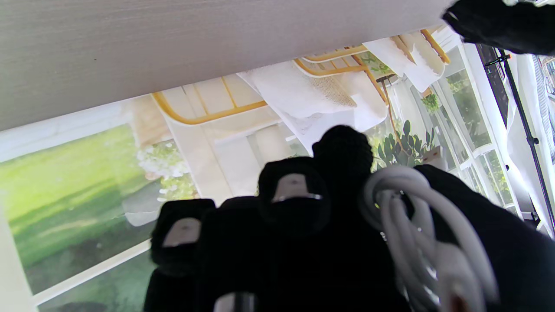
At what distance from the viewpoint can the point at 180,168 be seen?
365mm

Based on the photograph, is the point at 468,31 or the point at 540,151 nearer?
the point at 468,31

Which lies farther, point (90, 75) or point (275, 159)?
point (275, 159)

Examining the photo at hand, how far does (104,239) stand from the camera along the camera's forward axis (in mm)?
308

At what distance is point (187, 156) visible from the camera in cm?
37.3

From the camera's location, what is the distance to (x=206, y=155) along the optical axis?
1.265 ft

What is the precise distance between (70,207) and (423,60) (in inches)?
35.33

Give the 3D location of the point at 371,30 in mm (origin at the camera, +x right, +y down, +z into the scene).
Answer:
(183, -257, 491)

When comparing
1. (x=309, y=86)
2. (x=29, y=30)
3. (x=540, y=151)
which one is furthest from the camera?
(x=540, y=151)

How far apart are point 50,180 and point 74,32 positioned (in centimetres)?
22.0

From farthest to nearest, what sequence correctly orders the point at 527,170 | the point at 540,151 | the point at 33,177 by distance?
the point at 540,151, the point at 527,170, the point at 33,177

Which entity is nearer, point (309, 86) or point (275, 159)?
point (275, 159)

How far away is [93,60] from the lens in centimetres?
23.1

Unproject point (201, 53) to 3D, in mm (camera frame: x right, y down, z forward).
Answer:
(-105, -130, 307)

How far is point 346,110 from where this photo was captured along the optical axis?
53.0cm

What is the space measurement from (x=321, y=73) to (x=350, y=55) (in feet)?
0.36

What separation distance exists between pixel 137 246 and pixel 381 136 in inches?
21.70

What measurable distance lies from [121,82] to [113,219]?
0.18 metres

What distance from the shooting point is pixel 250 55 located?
373 mm

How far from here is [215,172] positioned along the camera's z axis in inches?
15.21

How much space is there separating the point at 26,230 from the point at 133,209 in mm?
115

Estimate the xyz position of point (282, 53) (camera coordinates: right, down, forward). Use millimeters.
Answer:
(-2, -177, 416)

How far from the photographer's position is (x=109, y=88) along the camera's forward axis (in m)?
0.29
